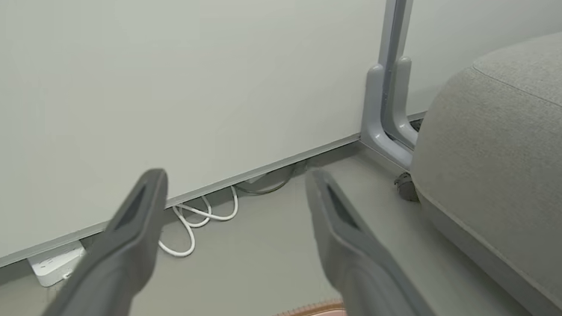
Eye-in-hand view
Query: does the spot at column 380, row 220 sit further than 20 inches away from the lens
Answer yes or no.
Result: Yes.
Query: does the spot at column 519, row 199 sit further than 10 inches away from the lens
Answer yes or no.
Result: Yes.
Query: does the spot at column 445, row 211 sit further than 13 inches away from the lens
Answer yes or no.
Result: Yes.
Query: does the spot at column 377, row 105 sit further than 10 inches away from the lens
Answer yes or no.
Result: Yes.
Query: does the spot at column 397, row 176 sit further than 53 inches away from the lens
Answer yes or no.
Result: No.
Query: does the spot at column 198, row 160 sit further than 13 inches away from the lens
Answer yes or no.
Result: Yes.
